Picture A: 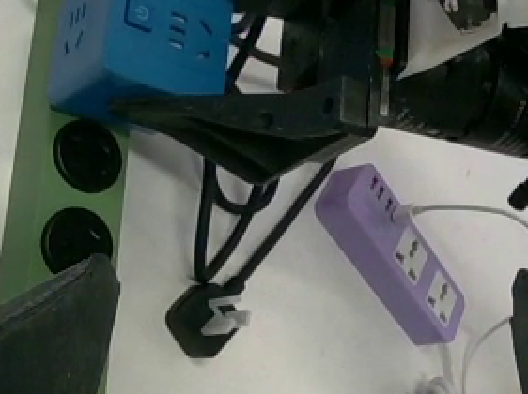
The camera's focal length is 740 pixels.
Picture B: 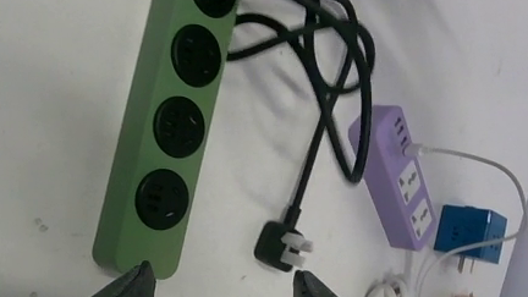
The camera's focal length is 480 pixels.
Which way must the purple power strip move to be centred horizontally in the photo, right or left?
Left.

